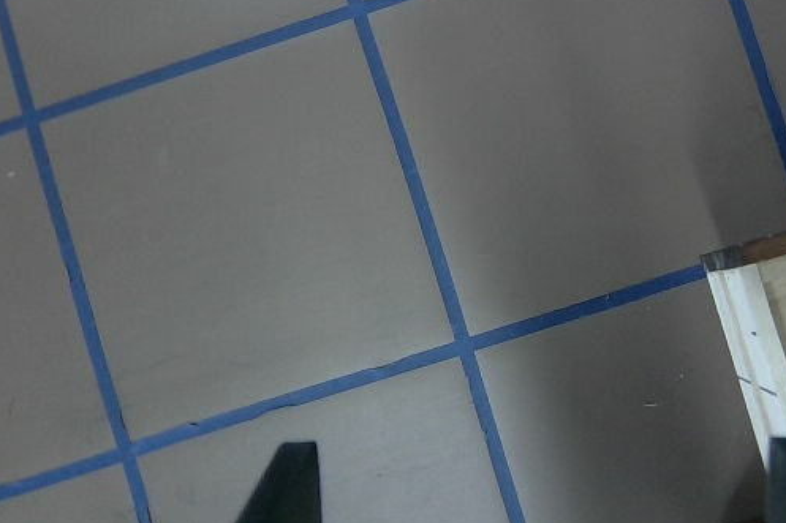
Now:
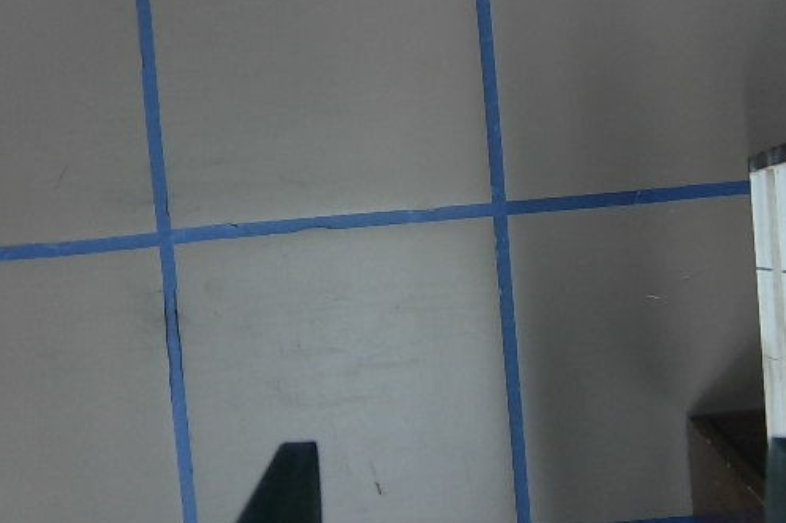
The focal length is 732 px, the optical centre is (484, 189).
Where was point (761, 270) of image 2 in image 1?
[742, 381]
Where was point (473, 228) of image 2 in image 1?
[441, 372]
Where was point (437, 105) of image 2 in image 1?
[375, 251]
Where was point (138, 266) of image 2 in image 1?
[105, 487]
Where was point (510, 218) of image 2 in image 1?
[477, 354]
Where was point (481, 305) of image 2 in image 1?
[468, 454]
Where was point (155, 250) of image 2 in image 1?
[119, 467]
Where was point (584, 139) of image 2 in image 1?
[536, 253]
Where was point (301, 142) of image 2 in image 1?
[244, 322]
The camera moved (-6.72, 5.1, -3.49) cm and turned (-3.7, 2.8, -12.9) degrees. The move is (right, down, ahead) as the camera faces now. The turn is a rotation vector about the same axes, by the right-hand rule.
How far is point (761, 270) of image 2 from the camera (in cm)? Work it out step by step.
Same point in image 1: (742, 381)
Lens distortion: small
With the camera's turn undone = (742, 381) rotated by (3.7, -2.8, 12.9) degrees = (656, 376)
Parallax in y = 376 − 270 = 106 px
Pixels from centre = 376 − 189 = 187 px
Depth = (focal length × move down − pixels from centre × move ahead) / parallax = (732 × 5.1 − 187 × (-3.49)) / 106 = (3733.2 − (-652.63)) / 106 = 4385.83 / 106 = 41.4 cm
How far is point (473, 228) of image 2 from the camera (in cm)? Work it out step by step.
Same point in image 1: (441, 372)
Lens distortion: small
With the camera's turn undone = (441, 372) rotated by (3.7, -2.8, 12.9) degrees = (372, 306)
Parallax in x = 372 − 473 = -101 px
Pixels from centre = 372 − 484 = -112 px
Depth = (focal length × move right − pixels from centre × move ahead) / parallax = (732 × (-6.72) − (-112) × (-3.49)) / (-101) = (-4919.04 − 390.88) / (-101) = -5309.92 / (-101) = 52.6 cm
